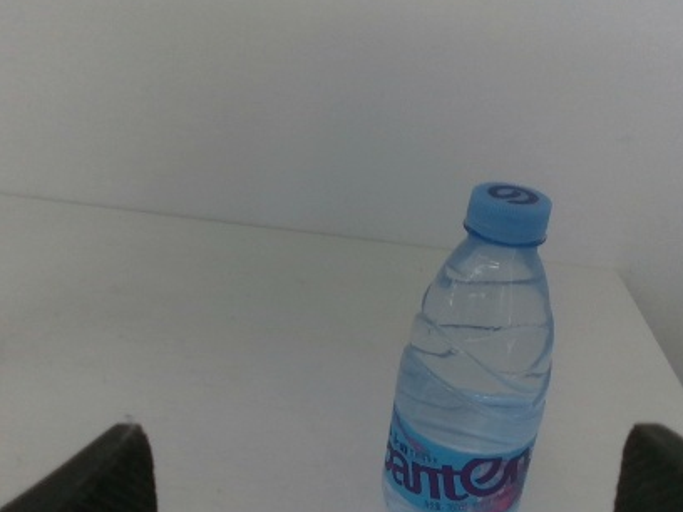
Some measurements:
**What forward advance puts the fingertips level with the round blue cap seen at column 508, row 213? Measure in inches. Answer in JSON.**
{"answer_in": 6.8}

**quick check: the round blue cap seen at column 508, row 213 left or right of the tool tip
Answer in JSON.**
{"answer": "right"}

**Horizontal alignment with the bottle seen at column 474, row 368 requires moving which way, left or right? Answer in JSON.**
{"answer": "right"}

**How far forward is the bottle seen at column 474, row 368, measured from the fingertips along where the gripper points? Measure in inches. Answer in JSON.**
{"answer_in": 6.8}

